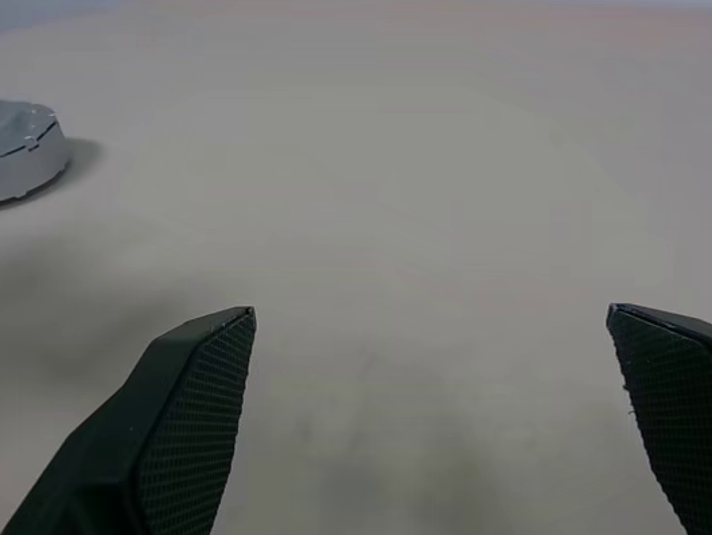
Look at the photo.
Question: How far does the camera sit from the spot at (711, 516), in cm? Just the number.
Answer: 7.2

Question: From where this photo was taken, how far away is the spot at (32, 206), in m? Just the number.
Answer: 0.319

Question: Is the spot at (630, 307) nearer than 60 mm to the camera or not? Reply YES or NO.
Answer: NO.

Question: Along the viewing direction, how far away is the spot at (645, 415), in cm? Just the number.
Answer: 9.0

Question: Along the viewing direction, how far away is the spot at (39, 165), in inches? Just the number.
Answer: 13.2

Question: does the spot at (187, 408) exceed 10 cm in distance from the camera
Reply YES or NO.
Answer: NO.

